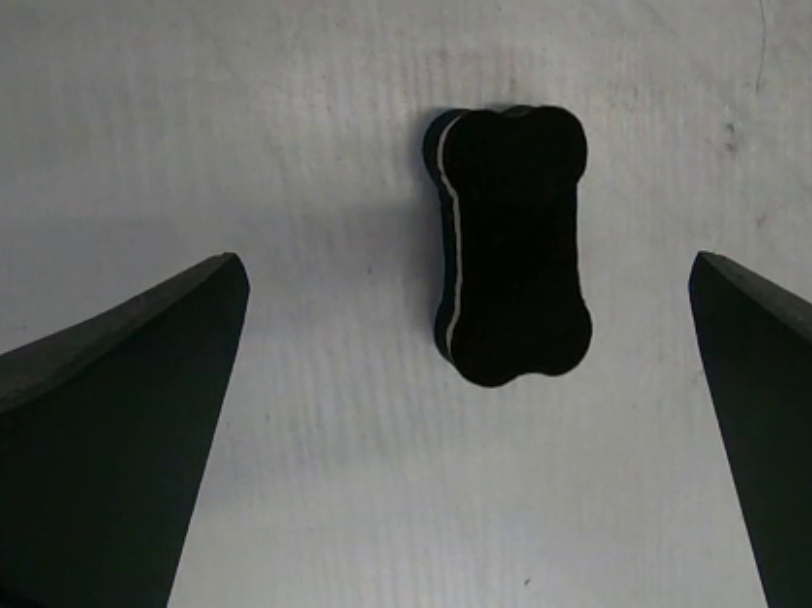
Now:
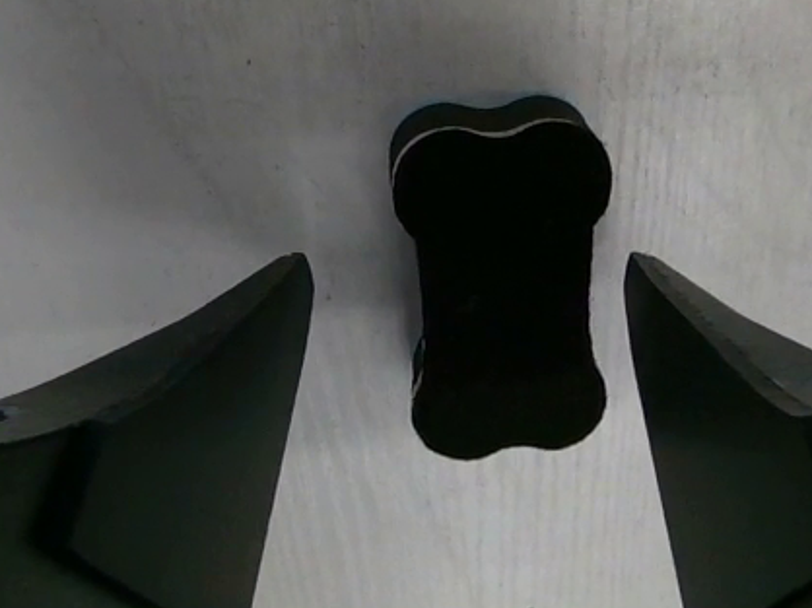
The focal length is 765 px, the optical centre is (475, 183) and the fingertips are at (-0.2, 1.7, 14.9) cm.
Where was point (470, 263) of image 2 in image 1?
[496, 211]
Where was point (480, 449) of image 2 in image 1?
[500, 377]
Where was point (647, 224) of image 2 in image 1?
[601, 206]
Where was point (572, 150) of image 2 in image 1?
[562, 127]
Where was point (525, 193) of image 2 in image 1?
[532, 158]
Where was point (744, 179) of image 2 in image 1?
[660, 173]
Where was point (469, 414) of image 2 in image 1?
[491, 344]
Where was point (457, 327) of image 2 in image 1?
[486, 264]
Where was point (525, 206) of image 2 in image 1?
[532, 168]
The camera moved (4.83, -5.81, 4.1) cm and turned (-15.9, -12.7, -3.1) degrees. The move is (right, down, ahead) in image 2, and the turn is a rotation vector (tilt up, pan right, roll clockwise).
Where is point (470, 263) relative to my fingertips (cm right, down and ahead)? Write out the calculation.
Same point in image 1: (496, 211)
Lens distortion: small
Without the rotation = (496, 211) rotated by (15.9, 12.7, 3.1) degrees = (678, -2)
Disparity in y = -2 - 263 = -265 px
Pixels from centre = -2 - 183 = -185 px
Depth = (focal length * move down - pixels from centre * move ahead) / disparity = (765 * (-5.81) - (-185) * 4.1) / (-265) = (-4444.65 - (-758.5)) / (-265) = -3686.15 / (-265) = 13.9 cm
Right of the camera = (x - centre x) * depth / focal length = (470 - 475) * 13.9 / 765 = -0.1 cm
Down from the camera = (y - centre y) * depth / focal length = (263 - 183) * 13.9 / 765 = 1.5 cm
Offset = (right, down, depth) - fingertips = (-0.1, 1.5, 13.9) - (-0.2, 1.7, 14.9) = (0.1, -0.2, -1.0) cm
Is that point where the fingertips would close? yes
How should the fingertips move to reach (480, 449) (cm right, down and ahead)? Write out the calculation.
Same point in image 1: (500, 377)
Lens distortion: small
Without the rotation = (500, 377) rotated by (15.9, 12.7, 3.1) degrees = (666, 168)
Disparity in y = 168 - 449 = -281 px
Pixels from centre = 168 - 183 = -15 px
Depth = (focal length * move down - pixels from centre * move ahead) / disparity = (765 * (-5.81) - (-15) * 4.1) / (-281) = (-4444.65 - (-61.5)) / (-281) = -4383.15 / (-281) = 15.6 cm
Right of the camera = (x - centre x) * depth / focal length = (480 - 475) * 15.6 / 765 = 0.1 cm
Down from the camera = (y - centre y) * depth / focal length = (449 - 183) * 15.6 / 765 = 5.4 cm
Offset = (right, down, depth) - fingertips = (0.1, 5.4, 15.6) - (-0.2, 1.7, 14.9) = (0.3, 3.7, 0.7) cm
Is that point where the fingertips would close? no
